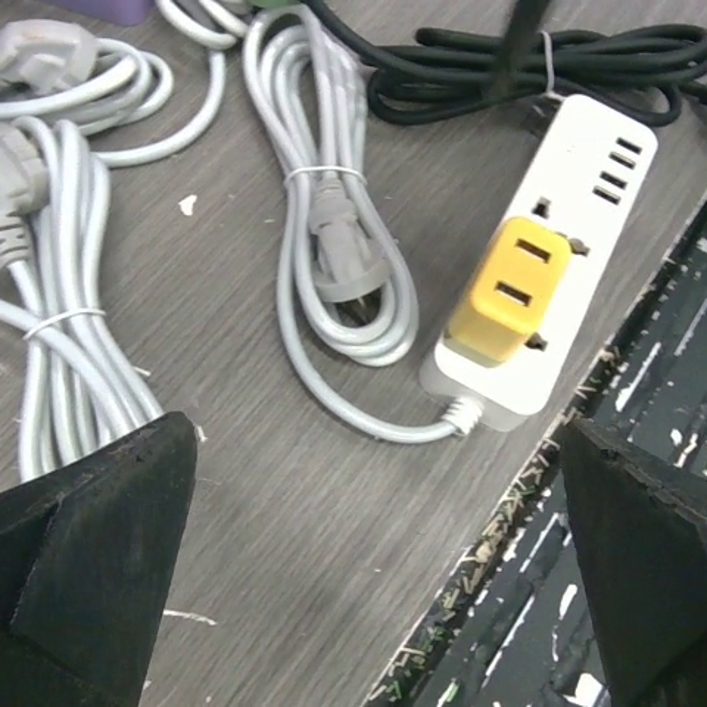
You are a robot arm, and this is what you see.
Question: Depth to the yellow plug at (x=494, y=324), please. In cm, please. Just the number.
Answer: 21.3

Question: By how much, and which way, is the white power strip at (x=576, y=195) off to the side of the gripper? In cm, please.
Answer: right 8.6

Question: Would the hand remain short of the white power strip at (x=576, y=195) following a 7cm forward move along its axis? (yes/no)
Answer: Yes

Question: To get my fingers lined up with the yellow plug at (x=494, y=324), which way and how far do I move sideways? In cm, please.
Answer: right 3.8

